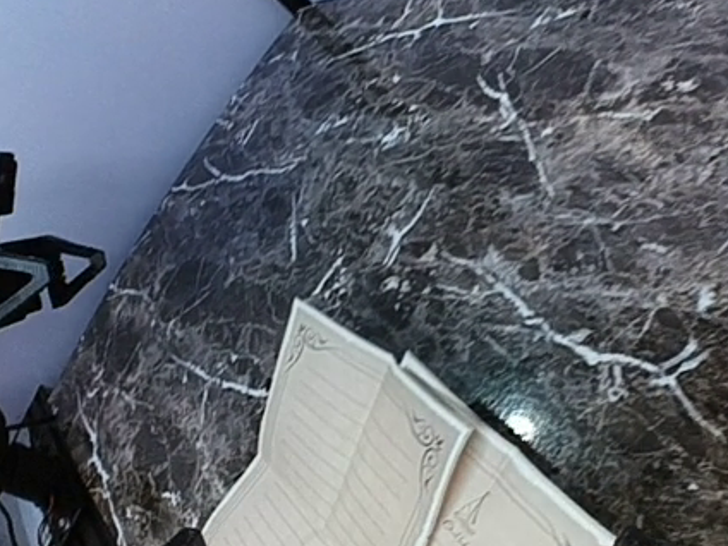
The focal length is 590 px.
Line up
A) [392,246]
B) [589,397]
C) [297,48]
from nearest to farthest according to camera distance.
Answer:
[589,397] → [392,246] → [297,48]

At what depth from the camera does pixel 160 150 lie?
0.826 metres

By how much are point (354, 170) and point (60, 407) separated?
0.506 m

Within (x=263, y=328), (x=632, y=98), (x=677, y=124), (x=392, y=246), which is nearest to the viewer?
(x=677, y=124)

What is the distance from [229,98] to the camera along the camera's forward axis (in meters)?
0.879

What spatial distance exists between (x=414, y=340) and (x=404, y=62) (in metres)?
0.322

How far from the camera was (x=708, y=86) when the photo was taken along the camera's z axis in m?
0.336

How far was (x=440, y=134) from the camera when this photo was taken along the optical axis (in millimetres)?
484

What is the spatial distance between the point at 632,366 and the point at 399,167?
274mm

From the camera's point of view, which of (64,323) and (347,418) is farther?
(64,323)

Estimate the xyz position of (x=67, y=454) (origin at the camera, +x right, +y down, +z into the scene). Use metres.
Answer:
(-0.360, 0.218, 0.630)

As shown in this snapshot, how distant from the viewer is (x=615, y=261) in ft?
1.067

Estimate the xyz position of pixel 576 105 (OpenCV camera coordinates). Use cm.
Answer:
(15.6, -12.4, 40.3)

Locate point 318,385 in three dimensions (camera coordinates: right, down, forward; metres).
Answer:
(-0.030, 0.072, 0.375)

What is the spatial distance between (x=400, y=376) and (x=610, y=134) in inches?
8.58

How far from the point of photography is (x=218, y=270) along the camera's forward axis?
23.60 inches

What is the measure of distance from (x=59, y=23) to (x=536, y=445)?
30.46 inches

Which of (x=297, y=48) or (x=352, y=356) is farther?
(x=297, y=48)

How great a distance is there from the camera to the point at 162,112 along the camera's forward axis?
816 mm

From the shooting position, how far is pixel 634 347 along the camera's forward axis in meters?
0.292

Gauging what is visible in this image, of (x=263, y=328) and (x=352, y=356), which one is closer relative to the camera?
(x=352, y=356)

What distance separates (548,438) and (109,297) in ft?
2.112

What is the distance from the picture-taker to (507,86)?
46.2cm
